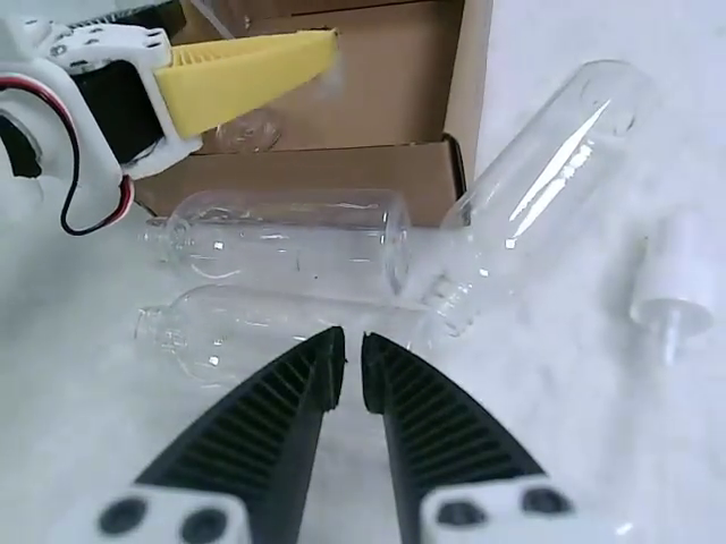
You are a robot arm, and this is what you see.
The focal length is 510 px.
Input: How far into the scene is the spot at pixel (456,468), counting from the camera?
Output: Looks like 87 mm.
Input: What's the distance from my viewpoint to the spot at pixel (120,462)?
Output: 201 mm or so.
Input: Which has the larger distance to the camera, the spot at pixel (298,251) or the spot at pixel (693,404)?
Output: That would be the spot at pixel (298,251).
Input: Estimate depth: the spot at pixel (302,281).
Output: About 211 mm from the camera.
